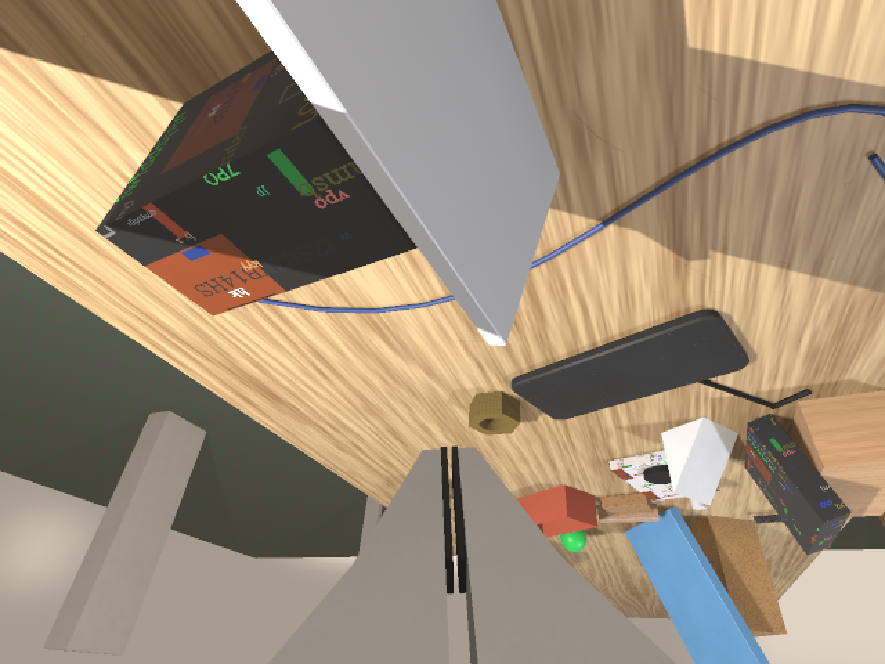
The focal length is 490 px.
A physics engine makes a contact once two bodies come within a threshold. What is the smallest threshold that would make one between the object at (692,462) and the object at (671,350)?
about 7.4 cm
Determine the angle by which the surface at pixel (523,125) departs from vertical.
about 17°
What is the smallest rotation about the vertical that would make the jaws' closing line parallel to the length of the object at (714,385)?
about 25°
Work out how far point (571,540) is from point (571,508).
about 14.7 cm
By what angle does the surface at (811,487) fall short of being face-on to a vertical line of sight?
about 90°
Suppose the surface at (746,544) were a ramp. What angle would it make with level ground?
about 90°
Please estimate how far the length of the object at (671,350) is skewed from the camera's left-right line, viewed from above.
about 42°
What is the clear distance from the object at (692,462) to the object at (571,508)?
about 15.9 cm
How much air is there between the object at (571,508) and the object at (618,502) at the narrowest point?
about 0.9 cm
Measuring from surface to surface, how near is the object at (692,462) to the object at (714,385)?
about 4.2 cm
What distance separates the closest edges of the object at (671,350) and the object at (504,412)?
about 1.1 cm
